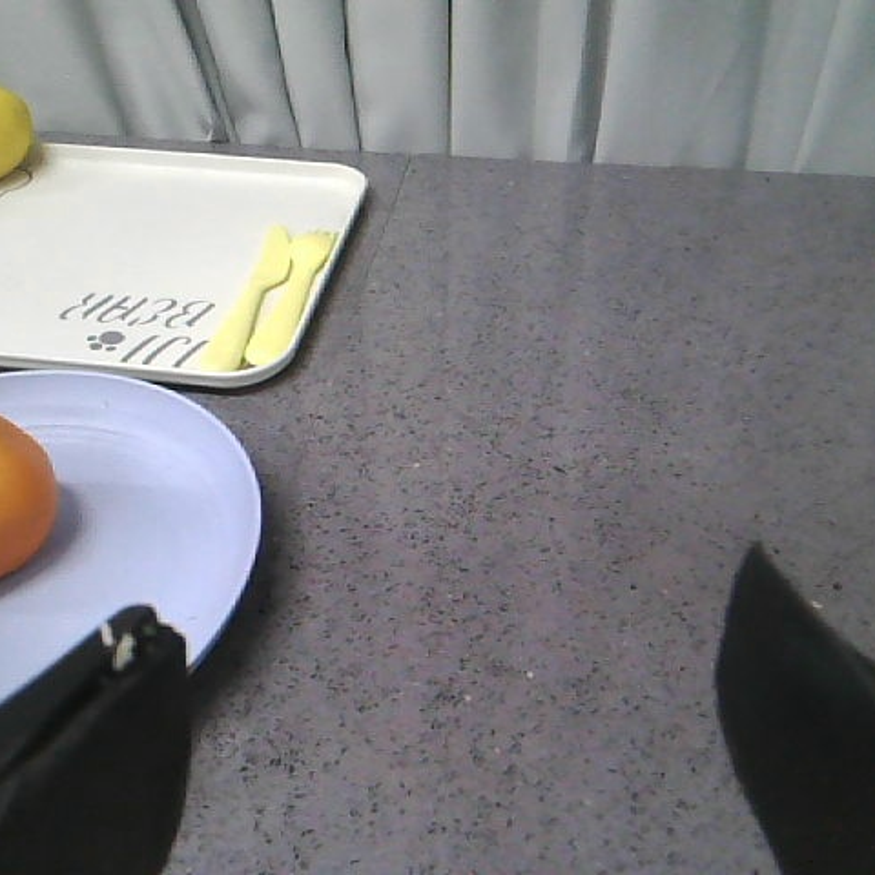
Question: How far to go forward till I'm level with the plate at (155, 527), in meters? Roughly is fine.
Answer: That'd be 0.25 meters.

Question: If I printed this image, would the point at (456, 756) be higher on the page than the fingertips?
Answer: No.

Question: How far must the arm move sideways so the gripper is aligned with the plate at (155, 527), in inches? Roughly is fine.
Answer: Something like 5 inches left.

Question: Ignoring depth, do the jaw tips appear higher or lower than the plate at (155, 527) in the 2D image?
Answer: In the 2D image, the jaw tips appear lower than the plate at (155, 527).

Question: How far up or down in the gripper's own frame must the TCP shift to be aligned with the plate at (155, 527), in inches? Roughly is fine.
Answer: Move 4 inches down.

